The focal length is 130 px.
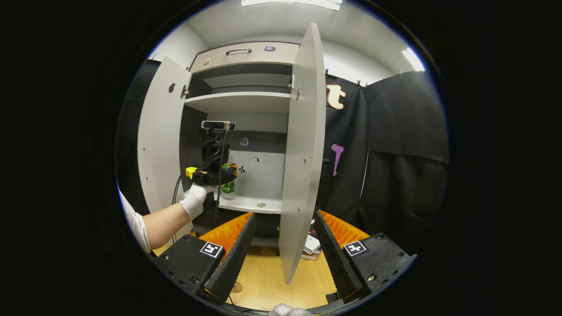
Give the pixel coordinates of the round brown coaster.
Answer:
[236, 287]

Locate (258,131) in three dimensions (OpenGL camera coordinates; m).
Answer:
(-0.122, 0.225, -0.680)

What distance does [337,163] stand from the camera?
1.055m

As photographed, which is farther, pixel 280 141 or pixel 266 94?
pixel 280 141

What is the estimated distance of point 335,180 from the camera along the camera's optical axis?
3.572 feet

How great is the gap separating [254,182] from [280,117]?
1.426ft

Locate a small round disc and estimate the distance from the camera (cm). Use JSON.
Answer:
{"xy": [261, 205], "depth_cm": 51.3}

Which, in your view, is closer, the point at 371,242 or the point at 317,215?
the point at 371,242

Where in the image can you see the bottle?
(227, 186)

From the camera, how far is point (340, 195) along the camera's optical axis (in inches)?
43.86

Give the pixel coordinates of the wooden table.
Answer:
(263,285)

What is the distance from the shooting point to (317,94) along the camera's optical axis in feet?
0.488

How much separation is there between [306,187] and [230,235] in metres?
0.133

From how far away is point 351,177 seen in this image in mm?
1071

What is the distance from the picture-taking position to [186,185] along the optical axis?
50.1cm

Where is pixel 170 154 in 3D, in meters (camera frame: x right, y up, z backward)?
(-0.435, 0.061, -0.367)

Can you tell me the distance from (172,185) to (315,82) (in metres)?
0.590

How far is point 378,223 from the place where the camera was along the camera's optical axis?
80.9 cm

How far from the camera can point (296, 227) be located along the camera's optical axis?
23.8cm

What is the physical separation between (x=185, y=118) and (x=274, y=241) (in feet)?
2.497

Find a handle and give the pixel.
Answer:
[239, 51]

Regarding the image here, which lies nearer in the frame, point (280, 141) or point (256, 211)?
point (256, 211)
